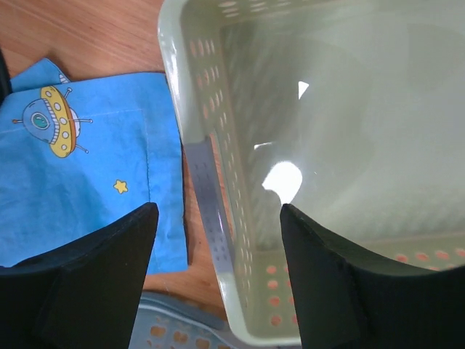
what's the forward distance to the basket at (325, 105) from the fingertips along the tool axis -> around 85 mm
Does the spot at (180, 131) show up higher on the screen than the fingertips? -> yes
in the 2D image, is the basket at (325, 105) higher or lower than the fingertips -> higher
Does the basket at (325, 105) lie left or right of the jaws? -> right
